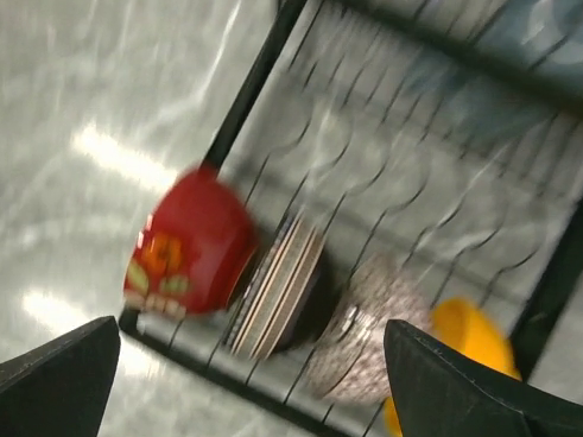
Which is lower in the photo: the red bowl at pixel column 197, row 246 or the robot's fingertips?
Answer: the robot's fingertips
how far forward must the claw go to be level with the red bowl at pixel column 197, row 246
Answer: 0.12 m
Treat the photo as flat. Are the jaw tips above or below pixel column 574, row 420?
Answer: above
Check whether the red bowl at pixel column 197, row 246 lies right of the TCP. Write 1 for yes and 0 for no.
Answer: 0
